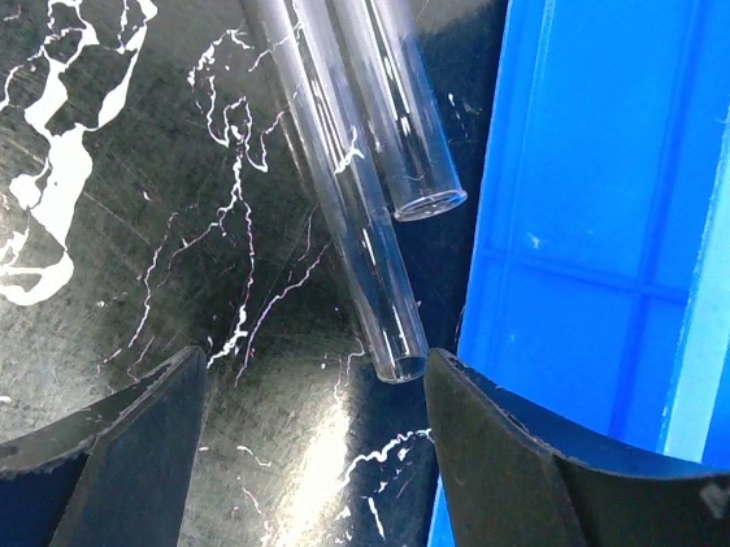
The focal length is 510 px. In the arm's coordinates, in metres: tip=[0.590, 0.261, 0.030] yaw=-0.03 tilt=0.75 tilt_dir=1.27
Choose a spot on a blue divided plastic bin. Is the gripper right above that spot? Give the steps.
Blue divided plastic bin: pixel (598, 307)
Going straight down, the gripper lands at: (303, 344)
Offset right in the picture ~ 0.054 m
Offset up in the picture ~ 0.020 m
Picture right, in the arm's axes = (cos(yaw), sin(yaw)) = (cos(-0.03), sin(-0.03)) = (1.000, -0.030)
Picture up, in the arm's axes = (-sin(yaw), cos(yaw)) = (0.030, 1.000)
Move = offset right * picture right + offset up * picture up = 0.054 * (1.000, -0.030) + 0.020 * (0.030, 1.000) = (0.055, 0.018) m
New position = tip + move = (0.590, 0.261) + (0.055, 0.018) = (0.645, 0.279) m
Length of the move = sqrt(0.055**2 + 0.018**2) = 0.058 m
Lined up (within 0.02 m)? 0.058 >= 0.02, so no
